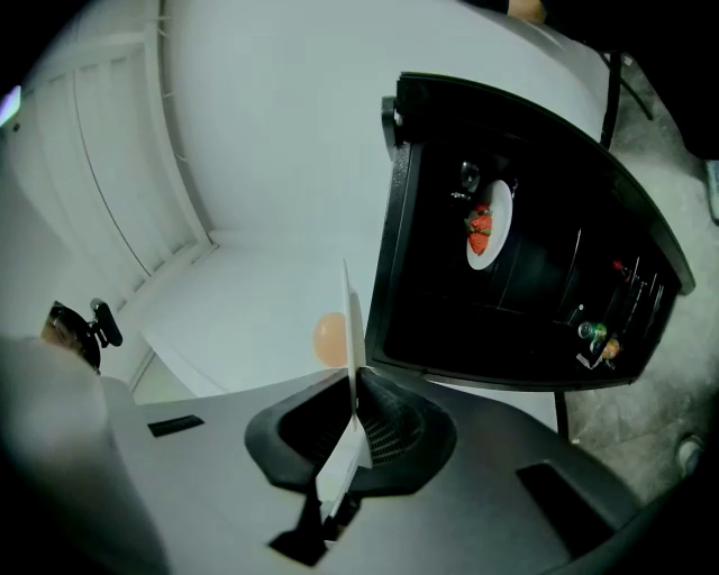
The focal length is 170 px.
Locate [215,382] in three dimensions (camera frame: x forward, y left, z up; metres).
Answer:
(0.563, 0.653, -0.429)

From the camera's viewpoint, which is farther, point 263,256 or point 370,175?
point 263,256

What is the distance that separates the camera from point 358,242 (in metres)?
1.01

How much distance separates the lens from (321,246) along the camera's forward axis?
1.07m

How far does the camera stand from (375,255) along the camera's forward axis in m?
1.03

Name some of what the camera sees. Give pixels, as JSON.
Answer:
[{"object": "plate", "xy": [351, 336]}]

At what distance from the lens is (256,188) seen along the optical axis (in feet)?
2.95

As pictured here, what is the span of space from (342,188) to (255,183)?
58.5 cm

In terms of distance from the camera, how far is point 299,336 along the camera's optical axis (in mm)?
742

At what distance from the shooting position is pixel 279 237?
1.10 metres

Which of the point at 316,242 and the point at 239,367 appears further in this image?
the point at 316,242

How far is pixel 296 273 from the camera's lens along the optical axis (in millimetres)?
1010

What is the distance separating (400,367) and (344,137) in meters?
0.93

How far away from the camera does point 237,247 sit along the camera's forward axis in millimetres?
1255

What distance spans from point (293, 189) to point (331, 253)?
46.7cm

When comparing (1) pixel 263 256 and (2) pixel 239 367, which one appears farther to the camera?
(1) pixel 263 256

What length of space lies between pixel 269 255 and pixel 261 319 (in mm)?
561

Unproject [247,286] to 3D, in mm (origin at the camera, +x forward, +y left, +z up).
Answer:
(946, 703, 2)
